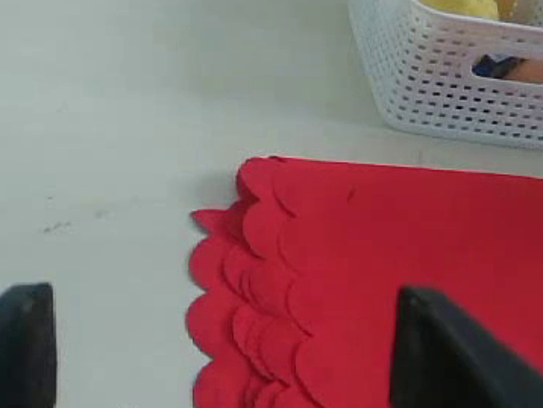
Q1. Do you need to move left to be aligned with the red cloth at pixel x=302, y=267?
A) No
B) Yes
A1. A

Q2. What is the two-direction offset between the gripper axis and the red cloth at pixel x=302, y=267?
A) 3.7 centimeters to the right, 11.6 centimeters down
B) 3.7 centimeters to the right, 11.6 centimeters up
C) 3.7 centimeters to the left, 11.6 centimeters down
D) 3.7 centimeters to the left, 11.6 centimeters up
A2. A

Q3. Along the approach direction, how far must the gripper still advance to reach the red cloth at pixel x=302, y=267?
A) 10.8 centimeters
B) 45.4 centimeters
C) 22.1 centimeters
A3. C

